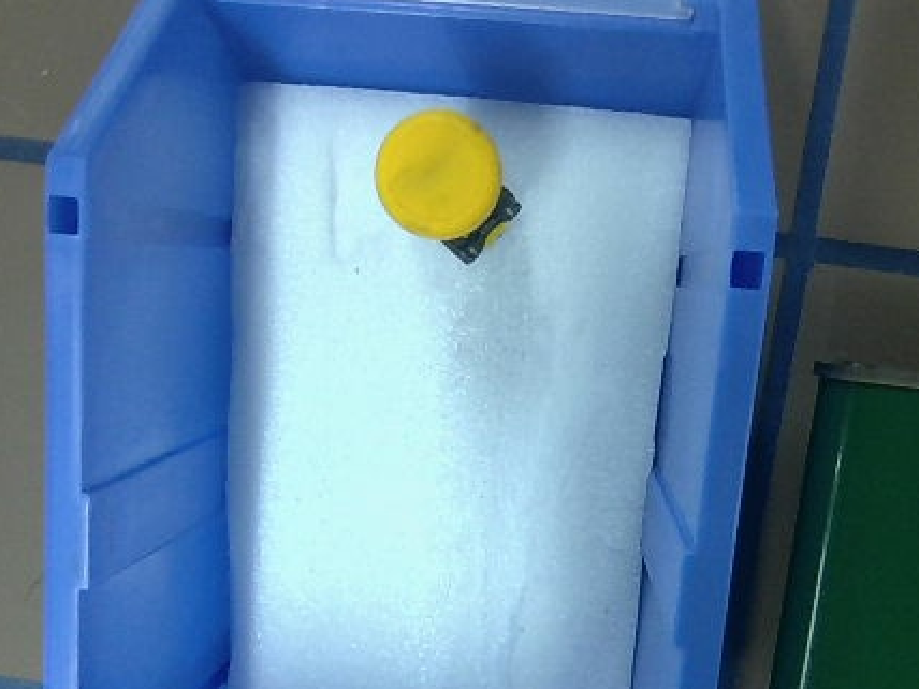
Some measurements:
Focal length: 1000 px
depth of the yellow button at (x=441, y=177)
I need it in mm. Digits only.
297
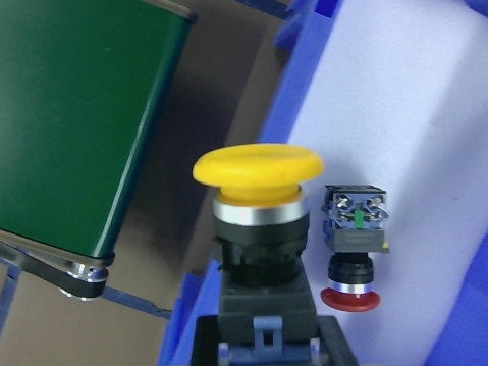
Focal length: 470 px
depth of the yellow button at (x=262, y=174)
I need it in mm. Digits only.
137
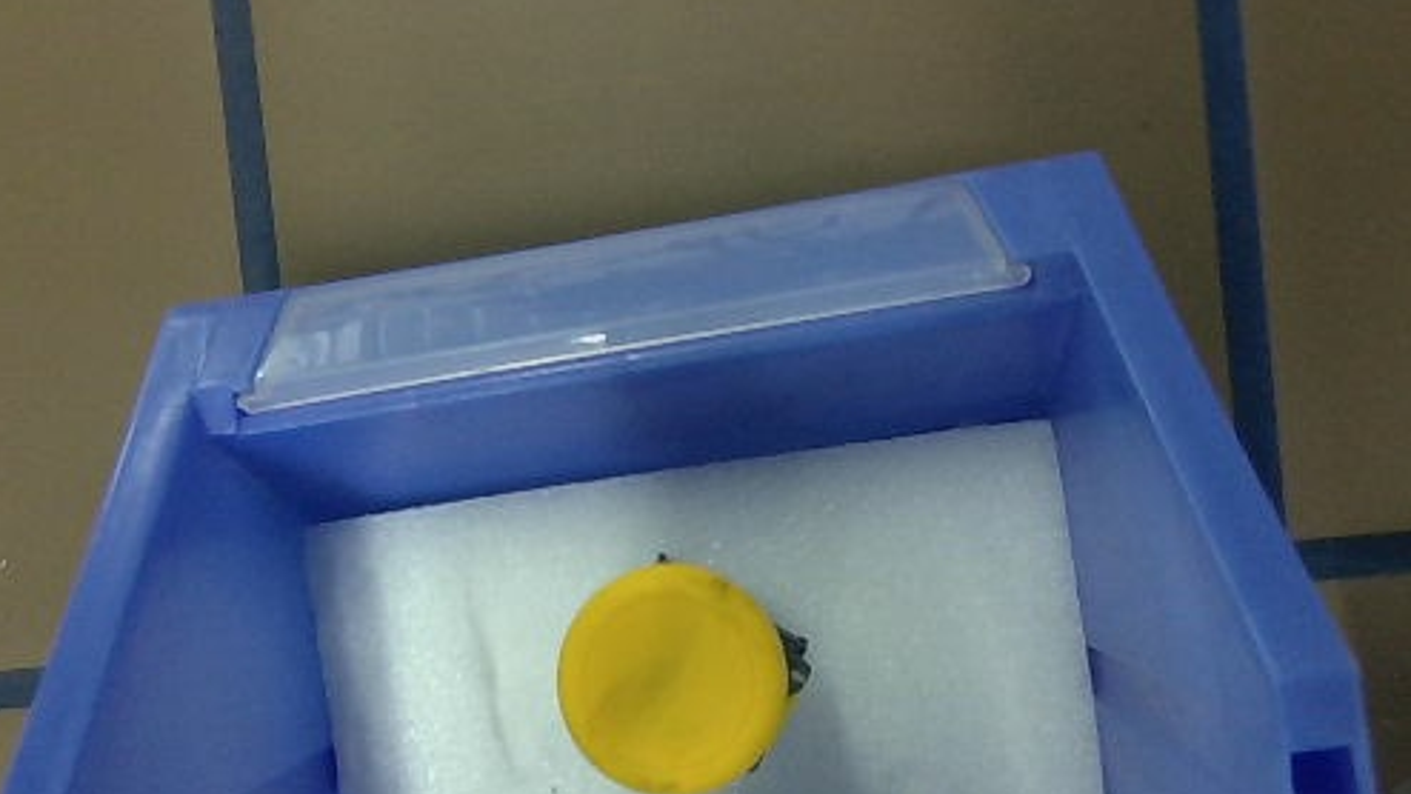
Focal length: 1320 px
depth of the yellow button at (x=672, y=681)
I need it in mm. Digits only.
217
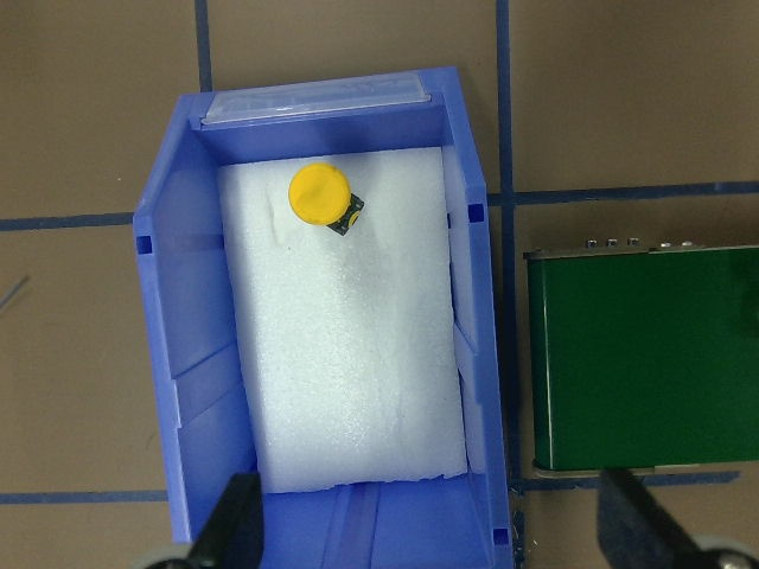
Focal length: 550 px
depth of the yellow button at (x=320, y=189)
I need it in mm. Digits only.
336
